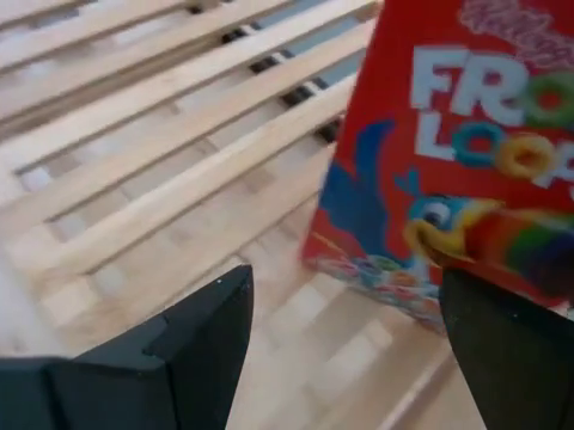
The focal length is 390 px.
Along the hand's own axes, what displacement gets it to the red cereal box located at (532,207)?

It needs 4.0 cm to the right, 2.7 cm up and 1.2 cm back.

